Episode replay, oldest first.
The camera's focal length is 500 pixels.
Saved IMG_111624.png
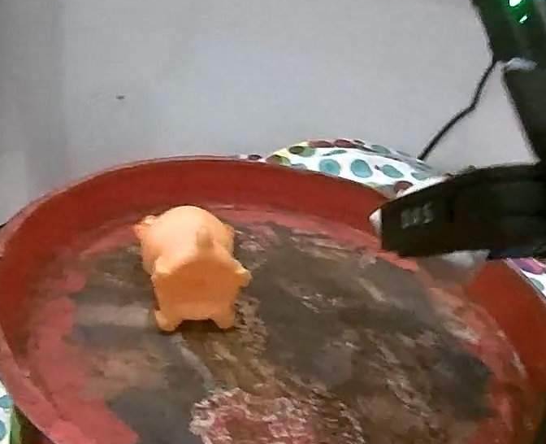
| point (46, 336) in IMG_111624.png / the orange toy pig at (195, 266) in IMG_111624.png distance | 84 mm |
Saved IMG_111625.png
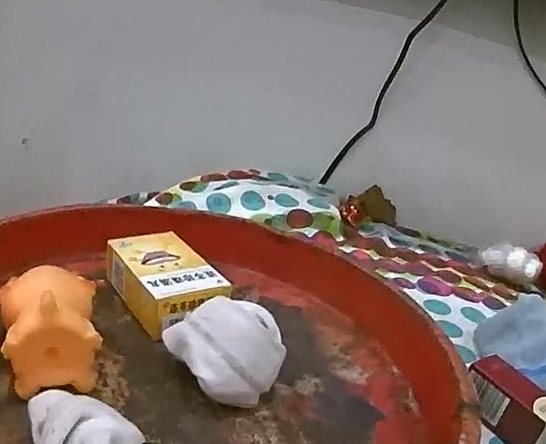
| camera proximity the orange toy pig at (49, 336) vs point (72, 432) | point (72, 432) |
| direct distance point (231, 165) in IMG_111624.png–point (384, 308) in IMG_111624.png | 171 mm |
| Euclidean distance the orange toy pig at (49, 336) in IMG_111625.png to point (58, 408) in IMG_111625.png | 51 mm |
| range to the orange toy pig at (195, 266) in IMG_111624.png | 241 mm |
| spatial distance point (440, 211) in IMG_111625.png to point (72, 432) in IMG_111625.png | 499 mm |
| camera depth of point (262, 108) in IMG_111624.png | 662 mm |
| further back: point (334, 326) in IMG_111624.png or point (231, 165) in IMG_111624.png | point (231, 165) in IMG_111624.png |
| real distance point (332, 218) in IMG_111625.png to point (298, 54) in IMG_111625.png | 206 mm |
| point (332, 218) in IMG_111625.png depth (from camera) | 496 mm |
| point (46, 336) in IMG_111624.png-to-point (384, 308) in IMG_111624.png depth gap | 81 mm |
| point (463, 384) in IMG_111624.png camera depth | 252 mm |
